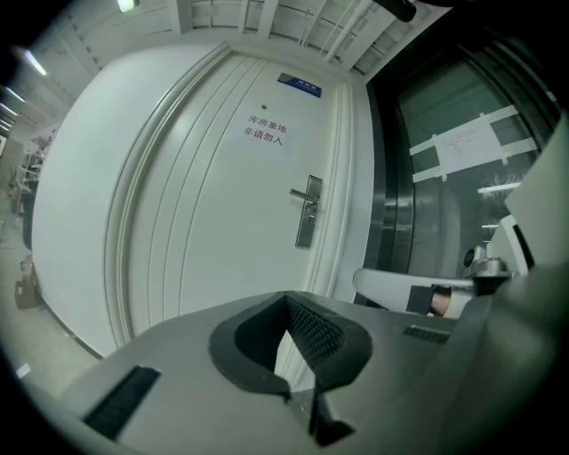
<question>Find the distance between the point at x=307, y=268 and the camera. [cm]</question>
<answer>58.1 cm</answer>
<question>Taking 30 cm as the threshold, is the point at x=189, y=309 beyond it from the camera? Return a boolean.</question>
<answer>True</answer>
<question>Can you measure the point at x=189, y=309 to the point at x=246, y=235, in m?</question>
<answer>0.412 m</answer>
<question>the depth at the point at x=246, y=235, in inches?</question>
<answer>20.5 in</answer>
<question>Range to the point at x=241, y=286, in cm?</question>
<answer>50.5 cm</answer>
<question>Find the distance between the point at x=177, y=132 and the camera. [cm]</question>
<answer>44.5 cm</answer>
